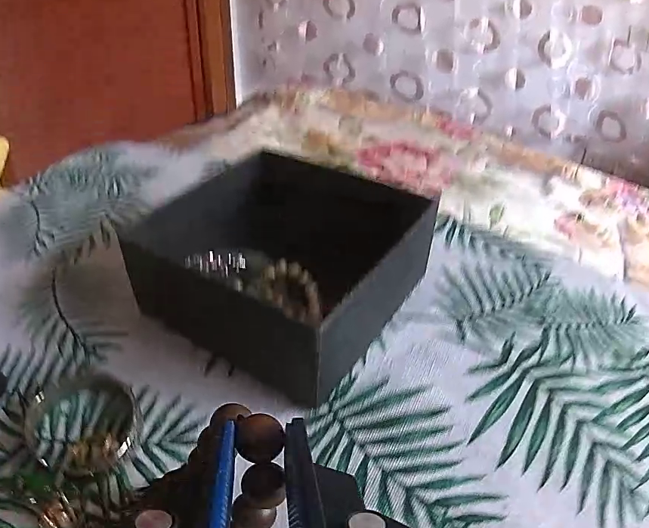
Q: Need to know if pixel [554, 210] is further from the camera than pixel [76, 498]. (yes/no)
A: yes
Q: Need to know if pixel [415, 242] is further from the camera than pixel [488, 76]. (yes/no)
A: no
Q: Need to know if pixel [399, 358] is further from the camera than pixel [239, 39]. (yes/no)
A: no
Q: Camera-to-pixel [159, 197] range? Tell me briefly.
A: It's roughly 37.0 cm from the lens.
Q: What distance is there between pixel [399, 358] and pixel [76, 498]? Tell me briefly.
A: Around 17.1 cm.
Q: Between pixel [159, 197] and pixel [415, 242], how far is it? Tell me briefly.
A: It comes to 22.9 cm.
